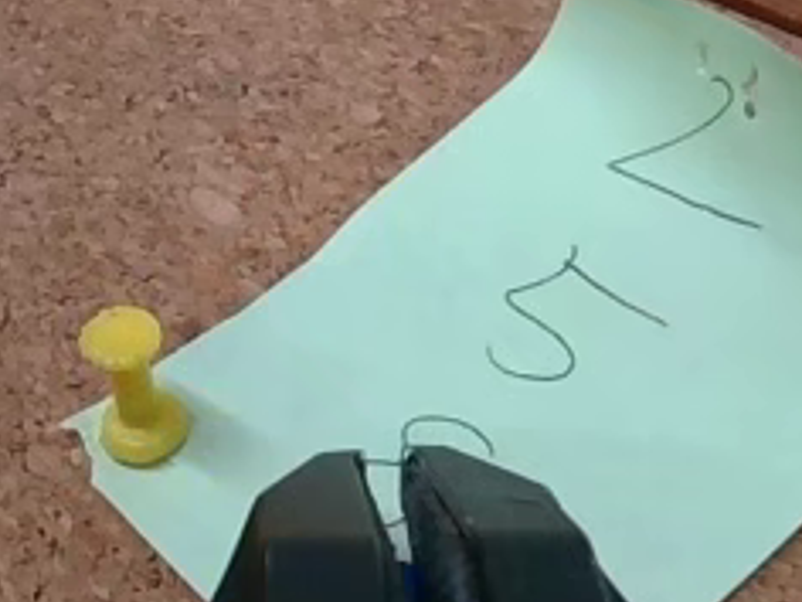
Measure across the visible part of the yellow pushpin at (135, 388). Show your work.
True size ≈ 1.4 cm
Edge pixels: (117, 308), (152, 464)
Size in the image = √((152 - 117)² + (464 - 308)²) = 160 px
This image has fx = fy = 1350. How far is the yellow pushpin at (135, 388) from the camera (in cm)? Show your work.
Distance = focal length × true size / size in the image = 1350 × 1.4 / 160 = 11.8 cm
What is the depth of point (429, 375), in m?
0.12
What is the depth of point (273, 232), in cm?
13.5
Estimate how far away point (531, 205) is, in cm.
13.4
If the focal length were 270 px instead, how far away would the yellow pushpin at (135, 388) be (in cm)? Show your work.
Distance = focal length × true size / size in the image = 270 × 1.4 / 160 = 2.4 cm
